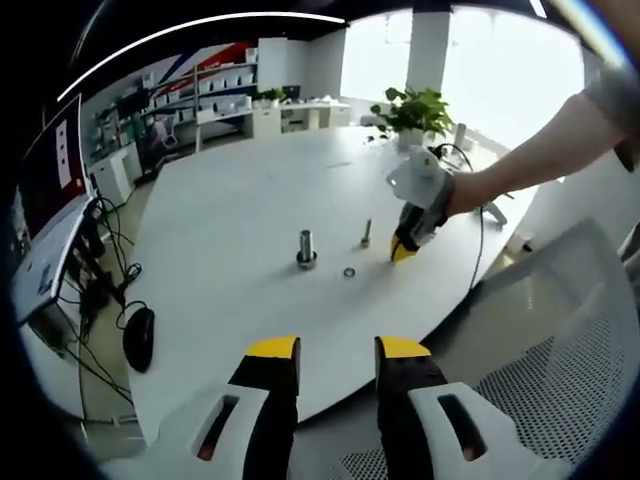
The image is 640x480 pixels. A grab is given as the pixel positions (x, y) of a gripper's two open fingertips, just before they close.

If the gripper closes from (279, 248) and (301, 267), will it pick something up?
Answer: No

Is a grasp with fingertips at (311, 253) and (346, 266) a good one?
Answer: No

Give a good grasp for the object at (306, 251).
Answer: [[294, 240], [319, 256]]

